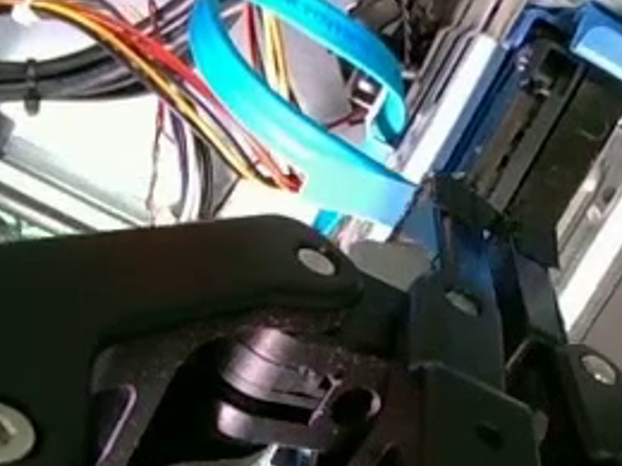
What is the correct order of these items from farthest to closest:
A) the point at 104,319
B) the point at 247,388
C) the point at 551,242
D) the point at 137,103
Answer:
1. the point at 137,103
2. the point at 551,242
3. the point at 247,388
4. the point at 104,319

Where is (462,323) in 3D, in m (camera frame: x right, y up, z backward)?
(0.019, -0.011, -0.114)

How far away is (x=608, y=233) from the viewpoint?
176 millimetres

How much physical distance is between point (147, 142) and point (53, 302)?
24.4cm

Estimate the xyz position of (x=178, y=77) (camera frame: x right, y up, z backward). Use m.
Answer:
(-0.033, 0.039, -0.253)

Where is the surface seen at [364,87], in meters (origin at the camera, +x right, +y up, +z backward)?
(0.018, 0.046, -0.305)

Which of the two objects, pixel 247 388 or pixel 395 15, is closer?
pixel 247 388

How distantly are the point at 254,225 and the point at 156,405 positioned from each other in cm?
2.6

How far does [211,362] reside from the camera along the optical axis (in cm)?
10.8

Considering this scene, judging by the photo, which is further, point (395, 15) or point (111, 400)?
point (395, 15)

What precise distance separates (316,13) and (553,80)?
2.28 inches

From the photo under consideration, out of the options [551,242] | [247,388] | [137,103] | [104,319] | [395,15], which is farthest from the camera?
[137,103]

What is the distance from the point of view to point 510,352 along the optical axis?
0.426 feet

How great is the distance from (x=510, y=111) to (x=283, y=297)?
0.283 feet

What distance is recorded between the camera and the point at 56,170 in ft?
1.084

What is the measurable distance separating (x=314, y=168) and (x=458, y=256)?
3.6 cm

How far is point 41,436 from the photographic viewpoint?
7.3 centimetres

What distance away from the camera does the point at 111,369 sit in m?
0.088

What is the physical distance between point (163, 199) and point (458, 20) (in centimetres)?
11.7

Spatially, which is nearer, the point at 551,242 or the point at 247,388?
the point at 247,388

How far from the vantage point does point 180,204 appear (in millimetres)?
312

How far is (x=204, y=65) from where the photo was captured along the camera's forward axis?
169mm

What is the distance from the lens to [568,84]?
172 mm
